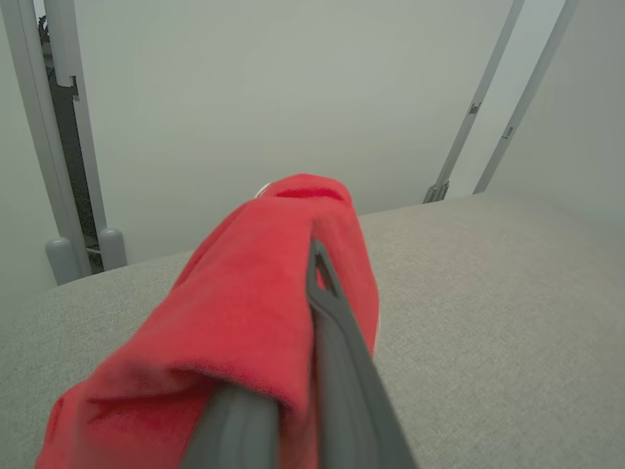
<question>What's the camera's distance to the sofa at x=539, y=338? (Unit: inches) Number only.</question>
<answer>14.3</answer>
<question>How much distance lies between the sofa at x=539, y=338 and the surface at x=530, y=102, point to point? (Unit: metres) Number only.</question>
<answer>0.770</answer>
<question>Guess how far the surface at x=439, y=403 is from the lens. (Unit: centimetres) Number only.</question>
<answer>27.7</answer>
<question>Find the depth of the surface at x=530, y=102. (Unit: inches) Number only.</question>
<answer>34.0</answer>
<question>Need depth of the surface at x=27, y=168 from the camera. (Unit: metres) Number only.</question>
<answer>0.431</answer>
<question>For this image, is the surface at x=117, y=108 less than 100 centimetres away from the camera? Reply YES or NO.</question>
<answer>YES</answer>
